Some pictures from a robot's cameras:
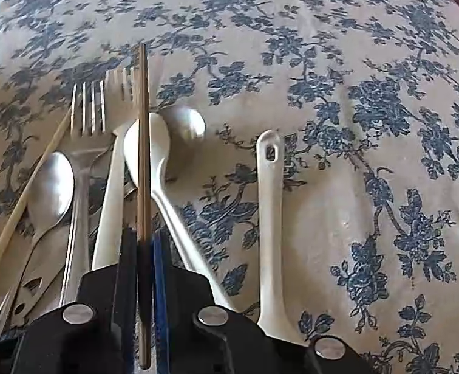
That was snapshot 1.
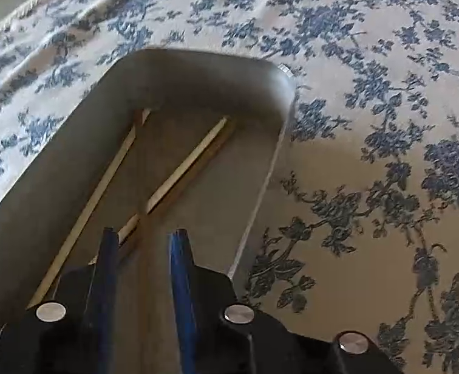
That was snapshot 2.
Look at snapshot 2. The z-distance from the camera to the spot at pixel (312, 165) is 242mm.
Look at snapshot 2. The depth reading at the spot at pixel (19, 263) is 180mm.
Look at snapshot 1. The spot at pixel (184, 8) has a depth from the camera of 345mm.
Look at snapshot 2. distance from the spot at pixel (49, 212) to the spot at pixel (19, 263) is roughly 36mm
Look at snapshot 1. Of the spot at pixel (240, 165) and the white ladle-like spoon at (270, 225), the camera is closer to the white ladle-like spoon at (270, 225).
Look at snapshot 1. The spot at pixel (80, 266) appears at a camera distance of 171mm.
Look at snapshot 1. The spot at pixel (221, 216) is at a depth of 195mm.
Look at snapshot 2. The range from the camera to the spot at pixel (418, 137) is 252mm.
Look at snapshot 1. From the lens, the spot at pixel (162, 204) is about 182mm away.
